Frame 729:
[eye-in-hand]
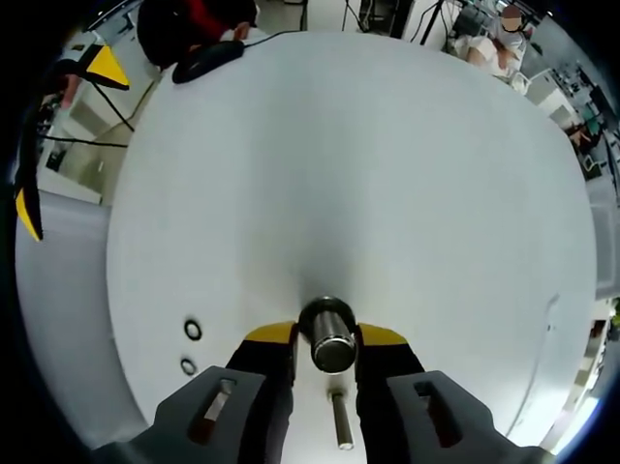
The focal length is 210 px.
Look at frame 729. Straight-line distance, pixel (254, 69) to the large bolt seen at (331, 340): 28.3 cm.
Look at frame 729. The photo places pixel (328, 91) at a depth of 17.2 cm.
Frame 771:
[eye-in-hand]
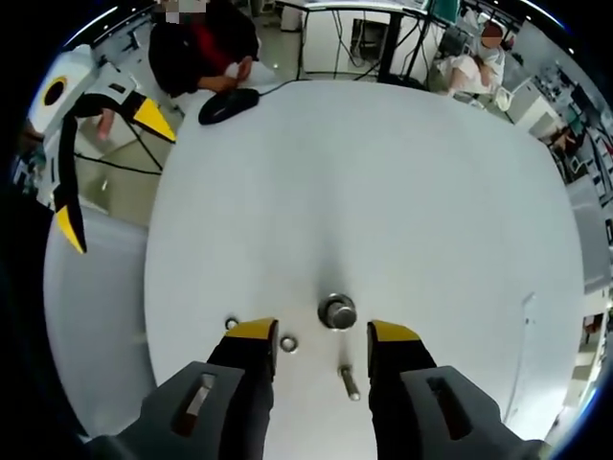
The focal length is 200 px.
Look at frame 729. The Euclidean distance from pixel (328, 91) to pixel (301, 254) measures 16.6 cm.
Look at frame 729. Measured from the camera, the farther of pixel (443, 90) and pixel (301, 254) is pixel (443, 90).
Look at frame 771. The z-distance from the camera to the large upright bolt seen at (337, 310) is 13.5 cm.
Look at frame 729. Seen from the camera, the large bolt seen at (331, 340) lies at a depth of 7.4 cm.
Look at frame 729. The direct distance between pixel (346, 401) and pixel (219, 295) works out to 13.5 cm.
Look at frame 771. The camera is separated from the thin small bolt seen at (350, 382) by 14.5 cm.
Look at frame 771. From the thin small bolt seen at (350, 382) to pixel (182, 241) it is 24.8 cm.
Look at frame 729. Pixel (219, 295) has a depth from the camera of 14.2 cm.
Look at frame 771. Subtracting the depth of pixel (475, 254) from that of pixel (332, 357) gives -2.8 cm.
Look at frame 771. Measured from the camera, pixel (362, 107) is 28.1 cm away.
